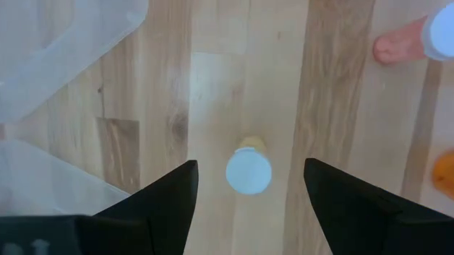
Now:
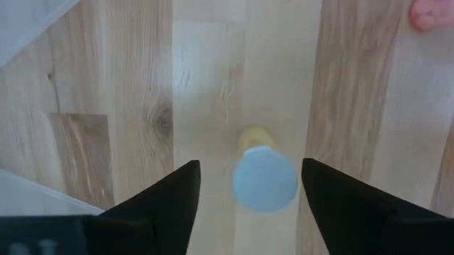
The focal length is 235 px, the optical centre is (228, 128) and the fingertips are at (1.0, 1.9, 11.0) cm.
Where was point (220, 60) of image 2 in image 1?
[226, 82]
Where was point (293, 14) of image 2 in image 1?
[282, 49]
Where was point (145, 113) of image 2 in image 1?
[167, 120]
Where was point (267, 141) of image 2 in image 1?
[260, 145]
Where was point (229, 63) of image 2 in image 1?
[232, 84]
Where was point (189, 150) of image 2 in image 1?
[199, 150]
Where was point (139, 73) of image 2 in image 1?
[164, 90]
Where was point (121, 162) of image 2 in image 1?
[147, 158]
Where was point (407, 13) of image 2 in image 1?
[371, 50]
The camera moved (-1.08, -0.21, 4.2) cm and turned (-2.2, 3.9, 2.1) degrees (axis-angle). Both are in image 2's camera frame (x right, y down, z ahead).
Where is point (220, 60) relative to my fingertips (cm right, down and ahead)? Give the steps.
In image 1: (226, 82)
Lens distortion: small
Corrected for the turn = (226, 82) rotated by (2.2, -3.9, -2.1) degrees = (208, 73)
Disparity in y = 73 - 60 = 13 px
Pixels from centre = 73 - 128 = -55 px
Depth = (focal length * move down - pixels from centre * move ahead) / disparity = (235 * (-0.21) - (-55) * 4.2) / 13 = (-49.35 - (-231)) / 13 = 181.65 / 13 = 14.0 cm
Right of the camera = (x - centre x) * depth / focal length = (220 - 228) * 14.0 / 235 = -0.5 cm
Down from the camera = (y - centre y) * depth / focal length = (60 - 128) * 14.0 / 235 = -4.1 cm
From the fingertips = (right, down, depth) - fingertips = (-0.5, -4.1, 14.0) - (1.0, 1.9, 11.0) = (-1.5, -6.0, 3.0) cm
If I closed now, would that point be between the fingertips? no
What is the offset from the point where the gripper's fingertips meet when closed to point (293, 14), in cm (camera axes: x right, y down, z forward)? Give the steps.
In image 1: (282, 49)
Lens distortion: small
Corrected for the turn = (282, 49) rotated by (2.2, -3.9, -2.1) degrees = (263, 38)
Disparity in x = 263 - 293 = -30 px
Pixels from centre = 263 - 228 = 35 px
Depth = (focal length * move right - pixels from centre * move ahead) / disparity = (235 * (-1.08) - 35 * 4.2) / (-30) = (-253.8 - 147) / (-30) = -400.8 / (-30) = 13.4 cm
Right of the camera = (x - centre x) * depth / focal length = (293 - 228) * 13.4 / 235 = 3.7 cm
Down from the camera = (y - centre y) * depth / focal length = (14 - 128) * 13.4 / 235 = -6.5 cm
From the fingertips = (right, down, depth) - fingertips = (3.7, -6.5, 13.4) - (1.0, 1.9, 11.0) = (2.7, -8.4, 2.4) cm
If I closed now, would that point be between the fingertips? no
